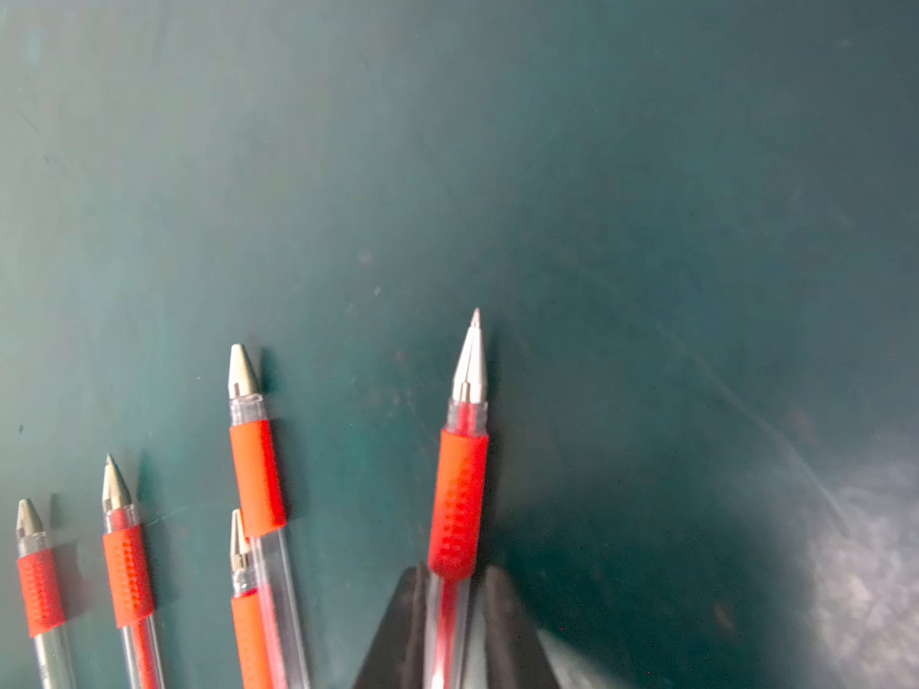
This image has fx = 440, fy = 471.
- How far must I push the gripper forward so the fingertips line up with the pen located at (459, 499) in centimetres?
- 0.9 cm
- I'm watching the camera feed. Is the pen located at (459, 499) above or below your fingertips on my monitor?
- above
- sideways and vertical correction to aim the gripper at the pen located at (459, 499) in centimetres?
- right by 0.2 cm, up by 1.7 cm
